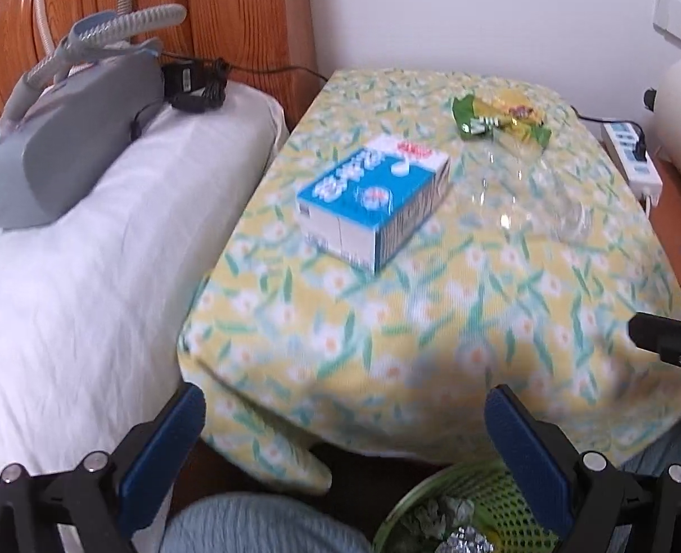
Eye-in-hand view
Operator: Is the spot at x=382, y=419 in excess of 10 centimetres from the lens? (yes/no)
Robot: yes
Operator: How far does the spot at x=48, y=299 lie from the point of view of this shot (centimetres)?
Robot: 16.5 centimetres.
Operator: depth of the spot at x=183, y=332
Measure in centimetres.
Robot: It's 20.9 centimetres away.
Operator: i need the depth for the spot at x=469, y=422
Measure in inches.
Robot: About 8.0 inches from the camera.
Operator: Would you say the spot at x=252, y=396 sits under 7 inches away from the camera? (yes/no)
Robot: no
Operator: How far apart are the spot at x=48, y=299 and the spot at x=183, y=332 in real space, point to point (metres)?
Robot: It's about 0.099 metres.
